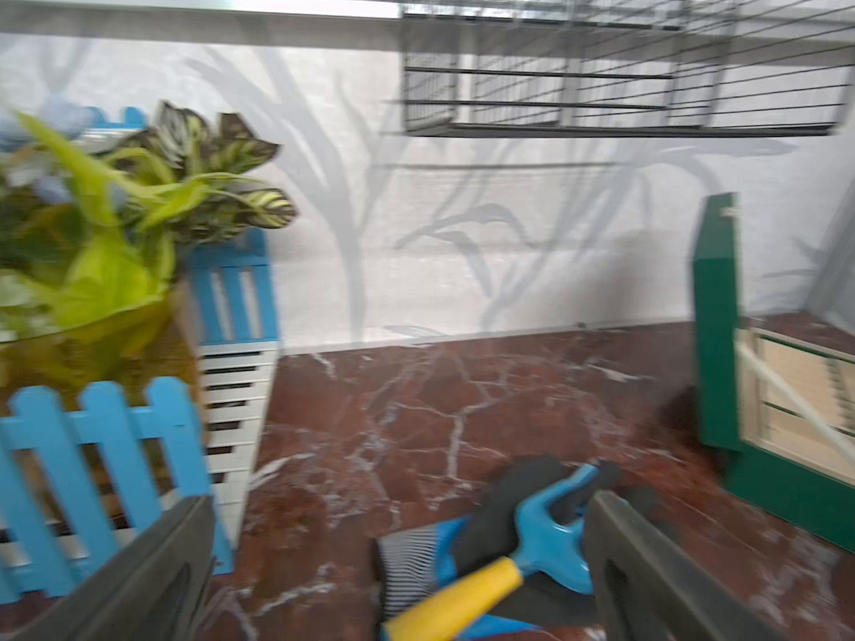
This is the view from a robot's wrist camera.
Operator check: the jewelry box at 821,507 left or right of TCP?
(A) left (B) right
(B) right
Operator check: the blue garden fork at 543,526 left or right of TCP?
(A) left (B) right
(B) right
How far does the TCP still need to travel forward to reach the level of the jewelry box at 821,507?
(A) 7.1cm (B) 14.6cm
(B) 14.6cm
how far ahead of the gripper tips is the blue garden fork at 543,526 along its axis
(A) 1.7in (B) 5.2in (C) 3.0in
(B) 5.2in
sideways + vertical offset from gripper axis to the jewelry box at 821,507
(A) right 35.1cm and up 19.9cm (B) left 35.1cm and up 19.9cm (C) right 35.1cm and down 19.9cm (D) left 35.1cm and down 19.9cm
(C) right 35.1cm and down 19.9cm
